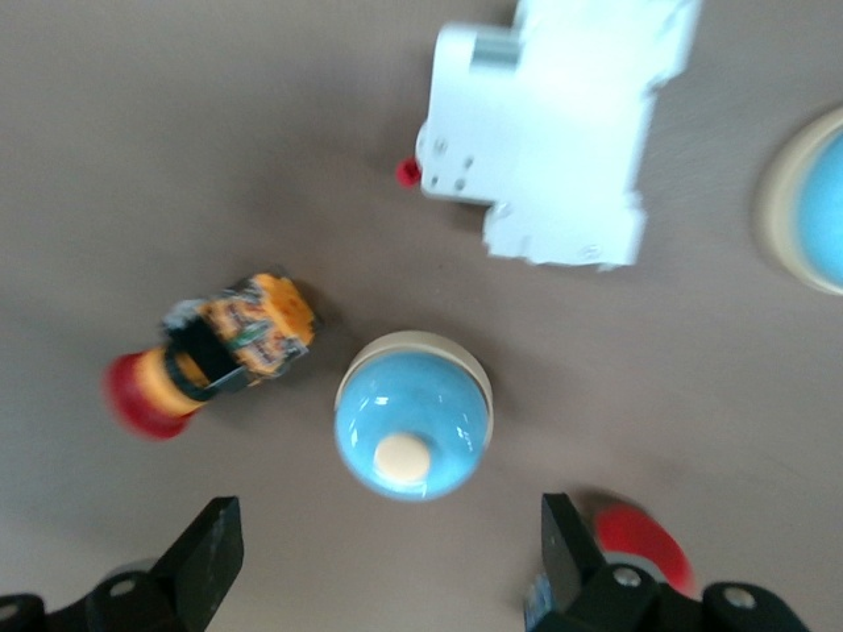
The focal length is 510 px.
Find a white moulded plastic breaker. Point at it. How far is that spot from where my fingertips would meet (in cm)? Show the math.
Where the fingertips would meet: pixel (390, 503), depth ≈ 16.4 cm
White moulded plastic breaker: pixel (534, 132), depth ≈ 14.4 cm
Ahead = object depth - fingertip depth = 14.4 - 16.4 = -2.0 cm
Right of the fingertips ≈ 4.2 cm
Down from the fingertips ≈ -11.3 cm
Total distance = √(ahead² + right² + down²) = √((-2.0)² + 4.2² + (-11.3)²) = 12.2 cm
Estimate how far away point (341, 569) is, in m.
0.25
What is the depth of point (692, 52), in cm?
16.4
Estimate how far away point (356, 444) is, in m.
0.19
